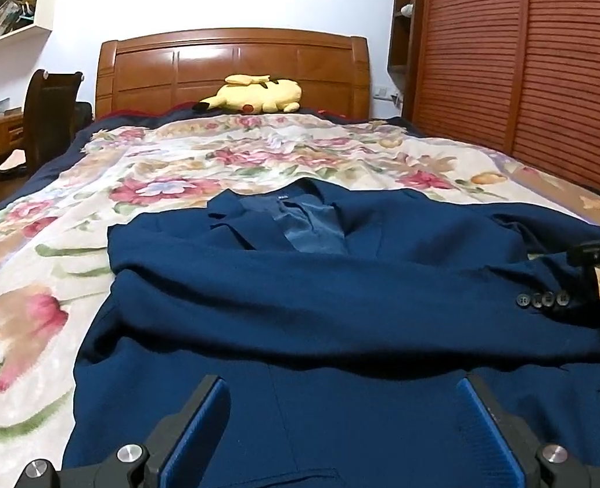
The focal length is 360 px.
Q1. camera to point (x=135, y=166) longer than camera to the sleeve seen at (x=351, y=300)? (Y/N)
A1. Y.

Q2. What is the Euclidean distance between point (x=135, y=166) and the sleeve seen at (x=351, y=300)?
A2. roughly 67.6 centimeters

Q3. Point (x=281, y=433) is how far from point (x=319, y=319)?
A3. ~8.0 centimeters

Q4. Which of these two is further from the camera: point (x=319, y=319), point (x=532, y=198)?
A4. That's point (x=532, y=198).

Q5. between point (x=281, y=433) and point (x=410, y=158) which is further from camera
A5. Point (x=410, y=158) is more distant.

Q6. how far is it point (x=402, y=78) to point (x=532, y=198)
A6. Somewhere around 142.0 centimeters.

Q7. is point (x=402, y=78) further away than 400 centimeters from cam
(Y/N)
A7. N.

Q8. Report the depth value at point (x=439, y=432).
A8. Around 16.0 centimeters.

